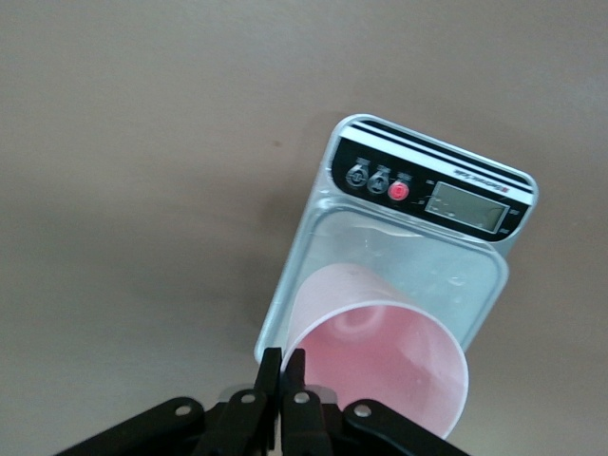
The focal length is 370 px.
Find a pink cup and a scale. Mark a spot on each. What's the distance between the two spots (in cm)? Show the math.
Pink cup: at (372, 346), depth ≈ 21.6 cm
Scale: at (408, 206), depth ≈ 24.5 cm
Gap across the image ≈ 8.9 cm
Depth gap = 24.5 - 21.6 = 2.9 cm
Distance = √(gap across the image² + depth gap²) = √(8.9² + 2.9²) = 9.4 cm
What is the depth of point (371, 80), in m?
0.234
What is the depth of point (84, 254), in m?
0.267
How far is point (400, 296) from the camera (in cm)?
18.6
